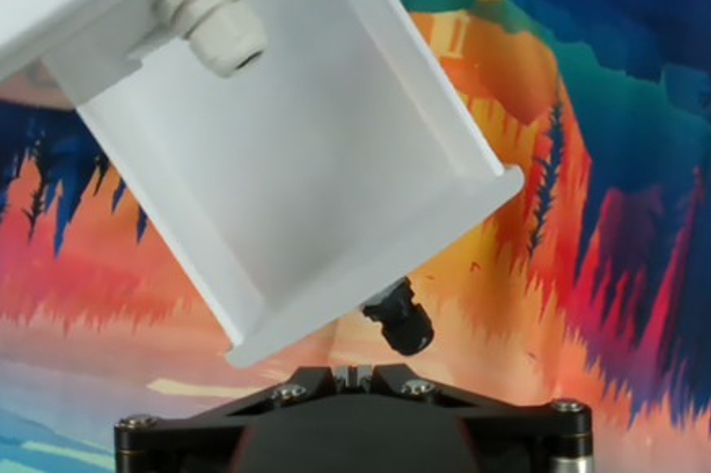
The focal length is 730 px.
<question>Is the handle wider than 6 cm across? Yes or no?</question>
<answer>No</answer>
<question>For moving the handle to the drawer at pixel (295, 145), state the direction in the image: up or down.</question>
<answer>up</answer>
